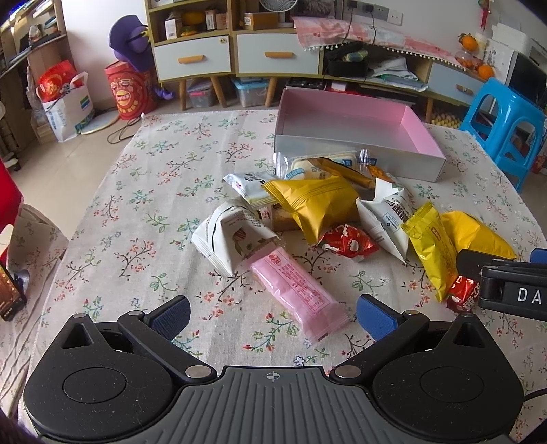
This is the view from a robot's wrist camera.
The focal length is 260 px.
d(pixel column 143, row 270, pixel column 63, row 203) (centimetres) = 97.0
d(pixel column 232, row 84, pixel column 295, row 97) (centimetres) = 91.2
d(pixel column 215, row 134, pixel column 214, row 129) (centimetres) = 2.0
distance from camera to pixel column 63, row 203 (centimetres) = 81.6
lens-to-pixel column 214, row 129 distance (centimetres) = 42.1
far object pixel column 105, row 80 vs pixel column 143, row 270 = pixel column 105, row 80
